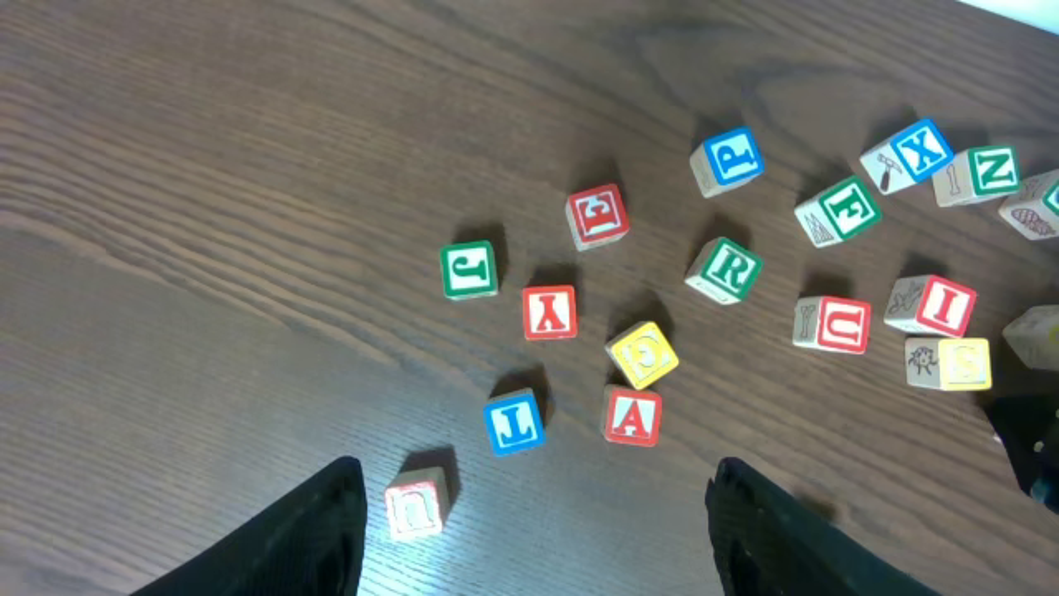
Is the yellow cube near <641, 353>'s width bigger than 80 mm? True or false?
false
